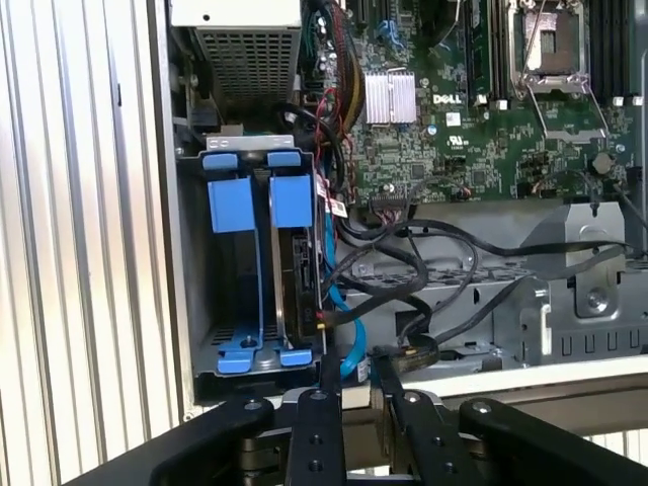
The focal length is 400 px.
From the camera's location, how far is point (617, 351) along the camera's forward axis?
301mm

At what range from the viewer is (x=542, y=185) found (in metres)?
0.37

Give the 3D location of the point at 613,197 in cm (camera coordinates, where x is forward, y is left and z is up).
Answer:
(38.5, -28.1, 4.9)

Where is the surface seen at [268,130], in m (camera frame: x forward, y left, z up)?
(0.335, 0.046, 0.099)

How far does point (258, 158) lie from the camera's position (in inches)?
8.31

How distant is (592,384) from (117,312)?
35.0cm

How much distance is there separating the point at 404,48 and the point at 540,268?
220mm

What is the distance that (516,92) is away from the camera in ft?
1.20

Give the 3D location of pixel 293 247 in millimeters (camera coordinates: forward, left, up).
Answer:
(213, 16, 0)

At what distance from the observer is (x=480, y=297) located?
285 millimetres

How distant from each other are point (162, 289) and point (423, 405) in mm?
290

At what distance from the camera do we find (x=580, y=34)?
14.65 inches

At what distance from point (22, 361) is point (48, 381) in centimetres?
2.6

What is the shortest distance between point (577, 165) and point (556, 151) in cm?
2.6

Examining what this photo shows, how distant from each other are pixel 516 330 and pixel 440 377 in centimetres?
7.5

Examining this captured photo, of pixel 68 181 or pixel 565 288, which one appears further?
pixel 68 181

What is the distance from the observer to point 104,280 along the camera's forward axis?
13.39 inches

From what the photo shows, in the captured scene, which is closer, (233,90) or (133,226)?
(233,90)

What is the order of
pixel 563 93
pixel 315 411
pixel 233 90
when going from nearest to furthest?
pixel 315 411 → pixel 233 90 → pixel 563 93

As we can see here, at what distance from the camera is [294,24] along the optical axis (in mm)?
195

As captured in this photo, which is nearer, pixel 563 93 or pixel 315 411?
pixel 315 411

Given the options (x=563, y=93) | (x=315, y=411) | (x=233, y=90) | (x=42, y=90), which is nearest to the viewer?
(x=315, y=411)

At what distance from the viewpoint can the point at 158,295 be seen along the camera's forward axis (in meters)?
0.35
